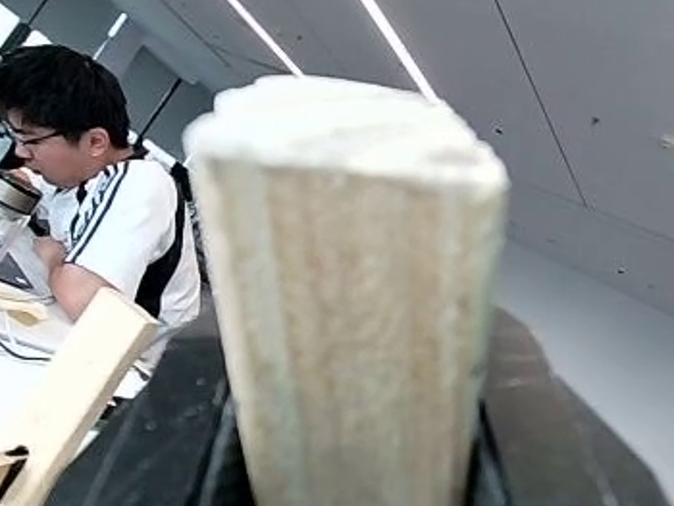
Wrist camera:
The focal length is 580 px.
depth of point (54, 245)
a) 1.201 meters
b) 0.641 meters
a) 1.201 meters
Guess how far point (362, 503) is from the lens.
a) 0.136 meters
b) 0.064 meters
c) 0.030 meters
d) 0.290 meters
b) 0.064 meters
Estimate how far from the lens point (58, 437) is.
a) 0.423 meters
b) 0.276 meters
b) 0.276 meters
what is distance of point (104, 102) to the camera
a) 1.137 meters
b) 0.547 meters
a) 1.137 meters
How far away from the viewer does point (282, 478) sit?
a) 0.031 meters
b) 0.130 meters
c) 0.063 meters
c) 0.063 meters
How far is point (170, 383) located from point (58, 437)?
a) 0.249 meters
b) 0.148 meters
a) 0.249 meters
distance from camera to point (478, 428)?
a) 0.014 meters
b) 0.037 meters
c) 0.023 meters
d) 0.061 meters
d) 0.061 meters
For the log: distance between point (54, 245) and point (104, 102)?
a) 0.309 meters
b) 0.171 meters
a) 0.309 meters
